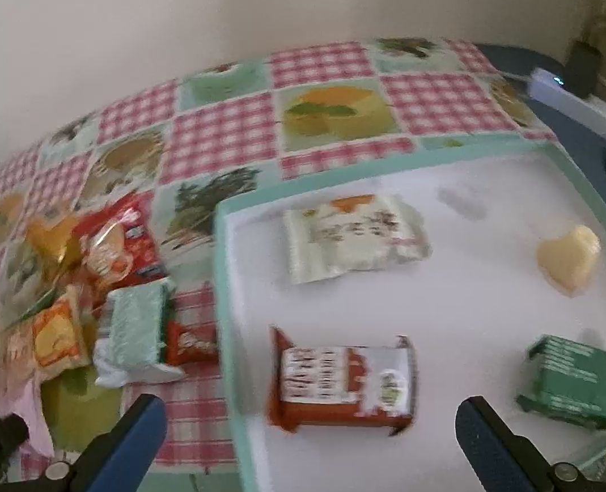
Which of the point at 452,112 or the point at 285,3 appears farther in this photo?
the point at 285,3

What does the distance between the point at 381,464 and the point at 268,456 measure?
0.06 metres

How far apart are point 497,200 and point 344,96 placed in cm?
19.9

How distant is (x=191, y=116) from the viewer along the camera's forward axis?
1.248 feet

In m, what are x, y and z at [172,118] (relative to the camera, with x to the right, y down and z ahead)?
(-0.158, -0.159, 0.386)

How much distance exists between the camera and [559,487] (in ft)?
0.16

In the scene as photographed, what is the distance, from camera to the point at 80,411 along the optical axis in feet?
0.64

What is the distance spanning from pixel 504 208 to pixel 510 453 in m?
0.22

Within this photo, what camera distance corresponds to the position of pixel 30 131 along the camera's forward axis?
0.46 m

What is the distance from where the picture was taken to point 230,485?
15.8cm

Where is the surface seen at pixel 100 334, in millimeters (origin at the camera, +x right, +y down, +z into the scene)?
(-135, 54, 198)

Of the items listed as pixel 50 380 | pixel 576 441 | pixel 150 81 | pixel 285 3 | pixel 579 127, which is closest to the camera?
pixel 576 441

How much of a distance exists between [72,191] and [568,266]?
492mm

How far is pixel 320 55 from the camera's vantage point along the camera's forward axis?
400mm

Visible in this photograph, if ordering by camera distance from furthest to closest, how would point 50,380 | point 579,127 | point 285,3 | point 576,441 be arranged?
point 285,3, point 579,127, point 50,380, point 576,441

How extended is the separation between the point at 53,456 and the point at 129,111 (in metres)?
0.41

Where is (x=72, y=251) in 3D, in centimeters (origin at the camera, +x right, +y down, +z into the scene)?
(-20.3, -0.2, 26.0)

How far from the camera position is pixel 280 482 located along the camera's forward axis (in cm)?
15.4

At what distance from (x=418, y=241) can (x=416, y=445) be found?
4.83 inches

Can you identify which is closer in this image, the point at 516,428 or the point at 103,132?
the point at 516,428

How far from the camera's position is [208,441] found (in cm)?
17.6

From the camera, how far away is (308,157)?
304 mm
